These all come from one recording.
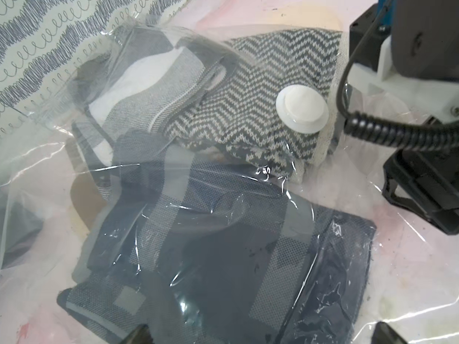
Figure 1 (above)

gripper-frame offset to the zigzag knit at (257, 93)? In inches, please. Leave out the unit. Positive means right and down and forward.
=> -0.2, -2.4, +9.2
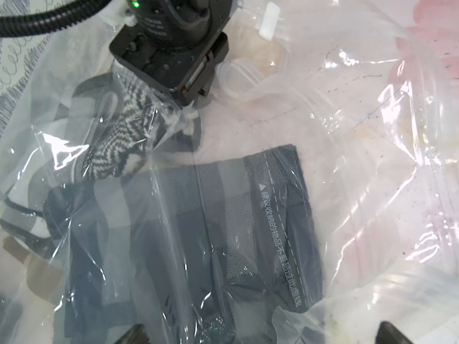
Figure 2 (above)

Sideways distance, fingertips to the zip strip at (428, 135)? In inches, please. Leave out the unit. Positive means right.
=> +6.0
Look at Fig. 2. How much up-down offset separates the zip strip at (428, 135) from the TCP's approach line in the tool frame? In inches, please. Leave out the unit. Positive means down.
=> -1.3
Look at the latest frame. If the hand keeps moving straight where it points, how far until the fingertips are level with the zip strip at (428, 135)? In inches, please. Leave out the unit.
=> 6.5
